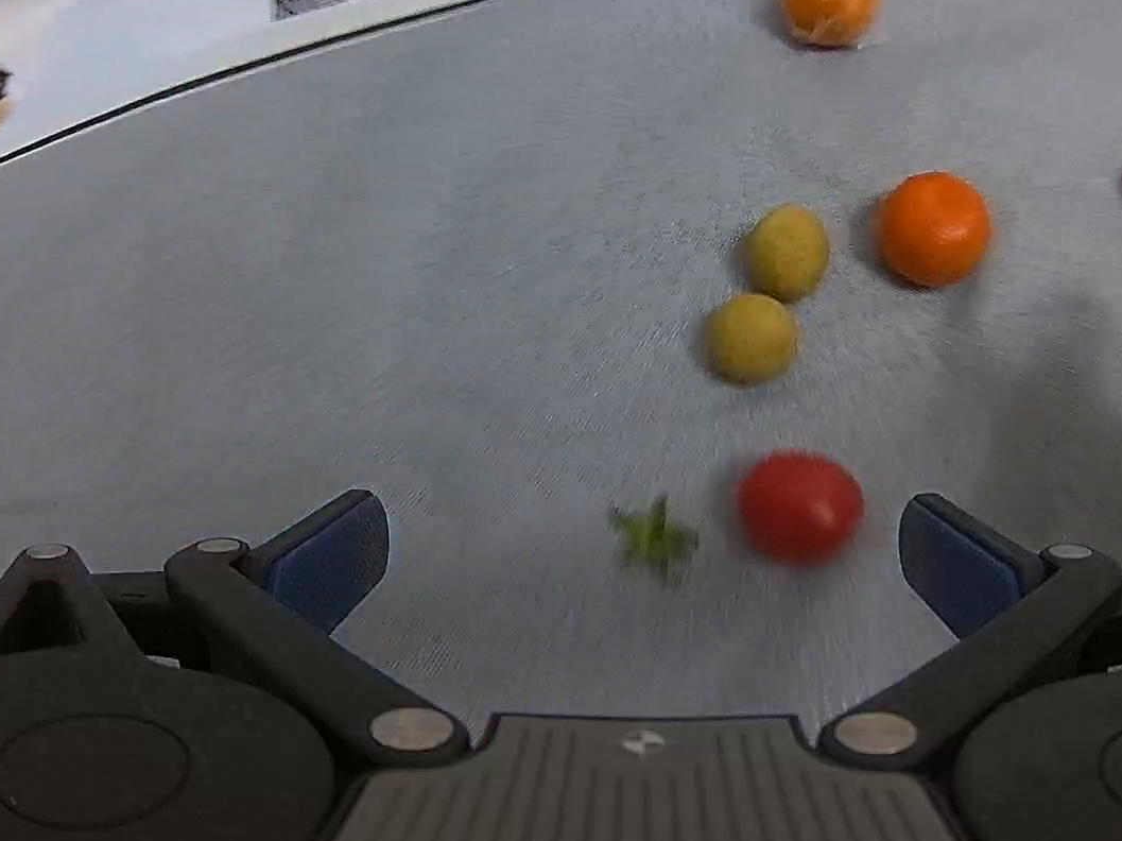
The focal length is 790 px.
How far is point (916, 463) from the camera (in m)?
0.22
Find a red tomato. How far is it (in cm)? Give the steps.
Location: (798, 507)
Edge pixels: (737, 479), (853, 536)
Size in pixels = sqrt((853 - 737)^2 + (536 - 479)^2) = 129 px
Physical size: about 3.5 cm
Depth = focal length * physical size / size in pixels = 790 * 3.5 / 129 = 21.4 cm
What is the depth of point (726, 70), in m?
0.30
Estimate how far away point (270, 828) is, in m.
0.04
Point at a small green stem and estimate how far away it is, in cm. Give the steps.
Location: (656, 538)
Edge pixels: (648, 510), (669, 583)
Size in pixels = sqrt((669 - 648)^2 + (583 - 510)^2) = 76 px
Physical size: about 2.1 cm
Depth = focal length * physical size / size in pixels = 790 * 2.1 / 76 = 21.8 cm
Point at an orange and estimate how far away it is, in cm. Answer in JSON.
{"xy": [932, 228], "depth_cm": 23.6}
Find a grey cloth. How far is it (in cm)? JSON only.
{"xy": [351, 289], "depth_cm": 25.5}
